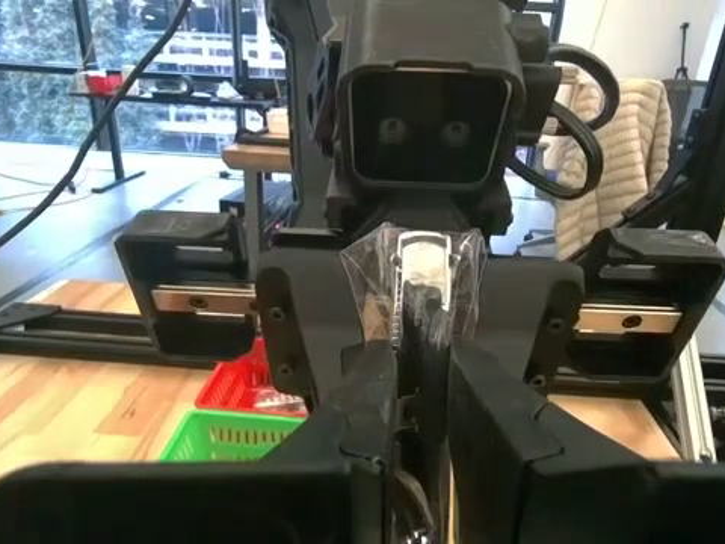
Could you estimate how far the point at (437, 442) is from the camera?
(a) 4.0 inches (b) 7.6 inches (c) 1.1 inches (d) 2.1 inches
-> (a) 4.0 inches
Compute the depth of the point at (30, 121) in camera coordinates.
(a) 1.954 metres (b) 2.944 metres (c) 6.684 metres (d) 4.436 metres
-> (d) 4.436 metres
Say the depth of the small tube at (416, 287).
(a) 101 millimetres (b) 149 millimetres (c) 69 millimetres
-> (a) 101 millimetres
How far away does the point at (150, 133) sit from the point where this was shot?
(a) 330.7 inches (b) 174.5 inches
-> (b) 174.5 inches
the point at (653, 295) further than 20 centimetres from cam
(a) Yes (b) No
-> (b) No
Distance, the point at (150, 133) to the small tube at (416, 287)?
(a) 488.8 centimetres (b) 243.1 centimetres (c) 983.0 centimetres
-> (a) 488.8 centimetres
